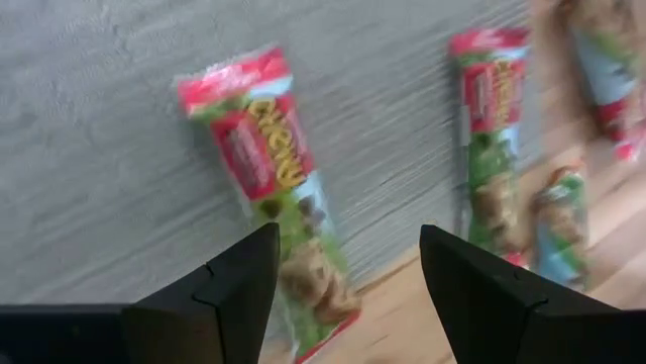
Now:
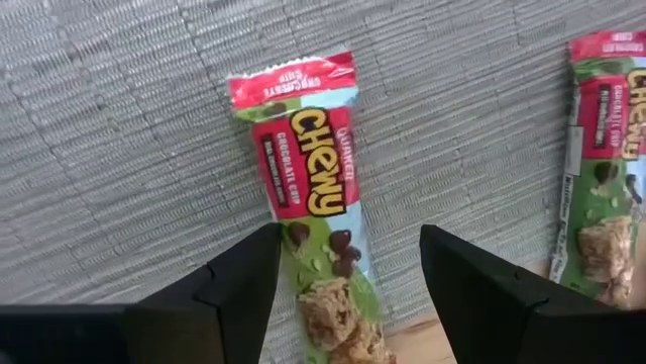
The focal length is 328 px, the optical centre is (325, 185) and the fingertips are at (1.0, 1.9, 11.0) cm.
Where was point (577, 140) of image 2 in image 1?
[466, 116]
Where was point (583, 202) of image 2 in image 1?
[476, 165]
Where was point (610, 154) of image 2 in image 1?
[490, 125]
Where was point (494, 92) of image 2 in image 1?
[398, 82]
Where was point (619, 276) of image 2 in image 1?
[507, 219]
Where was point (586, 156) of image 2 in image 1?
[474, 128]
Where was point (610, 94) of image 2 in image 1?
[484, 78]
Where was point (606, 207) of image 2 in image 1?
[492, 167]
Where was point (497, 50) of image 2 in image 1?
[396, 46]
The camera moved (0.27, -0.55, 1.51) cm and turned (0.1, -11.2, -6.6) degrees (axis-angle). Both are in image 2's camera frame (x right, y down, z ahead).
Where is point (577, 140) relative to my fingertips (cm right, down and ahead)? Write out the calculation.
Same point in image 1: (466, 116)
Lens distortion: small, but the point shifts too little to triangulate reliably
Depth ≈ 12.4 cm
Right of the camera ≈ 9.7 cm
Down from the camera ≈ -1.7 cm
From the fingertips = (right, down, depth) - fingertips = (9.7, -1.7, 12.4) - (1.0, 1.9, 11.0) = (8.7, -3.6, 1.4) cm
Between the fingers? no
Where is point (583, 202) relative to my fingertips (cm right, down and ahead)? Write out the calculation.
Same point in image 1: (476, 165)
Lens distortion: small, but the point shifts too little to triangulate reliably
Depth ≈ 12.6 cm
Right of the camera ≈ 10.1 cm
Down from the camera ≈ 0.7 cm
From the fingertips = (right, down, depth) - fingertips = (10.1, 0.7, 12.6) - (1.0, 1.9, 11.0) = (9.1, -1.2, 1.6) cm
Between the fingers? no
